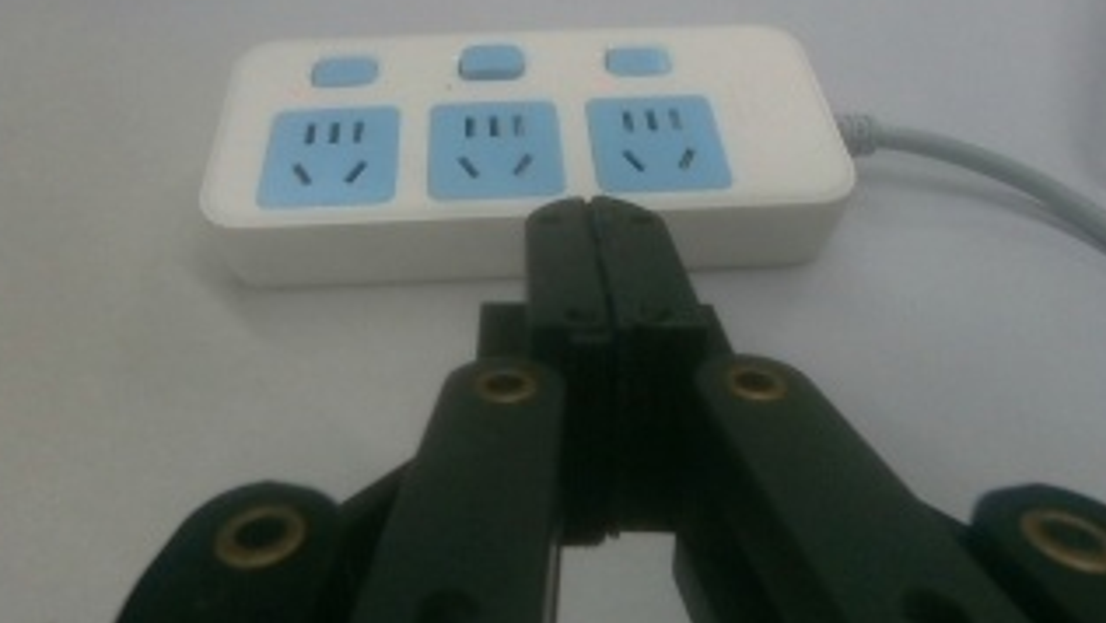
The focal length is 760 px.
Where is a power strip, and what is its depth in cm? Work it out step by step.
Location: (400, 141)
Edge pixels: (213, 167), (842, 140)
Apparent span = √((842 - 213)² + (167 - 140)²) = 630 px
True span ≈ 16.5 cm
Distance = focal length · true span / apparent span = 760 · 16.5 / 630 = 19.9 cm
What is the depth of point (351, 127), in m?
0.20
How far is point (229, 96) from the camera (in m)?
0.21
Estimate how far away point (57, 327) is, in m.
0.20
